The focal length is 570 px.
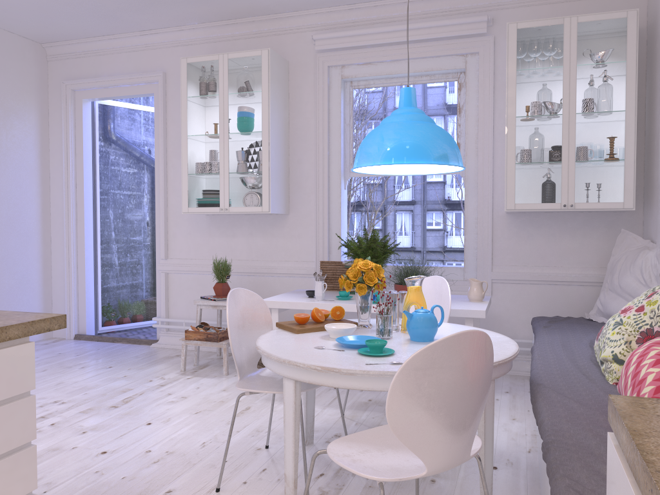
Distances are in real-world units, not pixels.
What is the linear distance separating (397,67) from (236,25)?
150 centimetres

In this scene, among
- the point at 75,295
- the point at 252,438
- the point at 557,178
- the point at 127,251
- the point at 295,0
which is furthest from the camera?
the point at 127,251

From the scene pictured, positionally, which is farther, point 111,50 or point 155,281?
point 155,281

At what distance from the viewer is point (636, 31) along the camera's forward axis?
12.2 feet

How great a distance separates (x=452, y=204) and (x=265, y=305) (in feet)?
17.8

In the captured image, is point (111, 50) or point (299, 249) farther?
point (111, 50)

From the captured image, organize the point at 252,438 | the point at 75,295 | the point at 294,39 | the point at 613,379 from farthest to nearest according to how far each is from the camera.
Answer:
the point at 75,295
the point at 294,39
the point at 252,438
the point at 613,379

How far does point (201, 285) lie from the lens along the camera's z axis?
207 inches

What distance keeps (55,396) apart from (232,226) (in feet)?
6.61

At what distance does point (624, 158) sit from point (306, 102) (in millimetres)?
2492

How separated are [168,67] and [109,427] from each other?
339 centimetres

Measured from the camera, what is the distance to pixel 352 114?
4896 mm

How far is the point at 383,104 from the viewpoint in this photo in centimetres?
481

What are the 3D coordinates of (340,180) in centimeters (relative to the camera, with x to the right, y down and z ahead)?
(9, -57, 484)

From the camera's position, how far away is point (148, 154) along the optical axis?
6295mm

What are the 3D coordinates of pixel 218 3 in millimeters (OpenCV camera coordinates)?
(-899, -1973, 4622)

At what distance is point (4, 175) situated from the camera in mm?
5255

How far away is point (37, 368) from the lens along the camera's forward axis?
4.55 metres

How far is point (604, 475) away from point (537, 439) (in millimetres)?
1573

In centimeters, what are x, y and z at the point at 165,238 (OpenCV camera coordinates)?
(-153, -8, 533)

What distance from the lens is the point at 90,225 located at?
579cm

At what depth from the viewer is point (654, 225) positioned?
12.4ft

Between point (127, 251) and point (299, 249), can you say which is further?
point (127, 251)
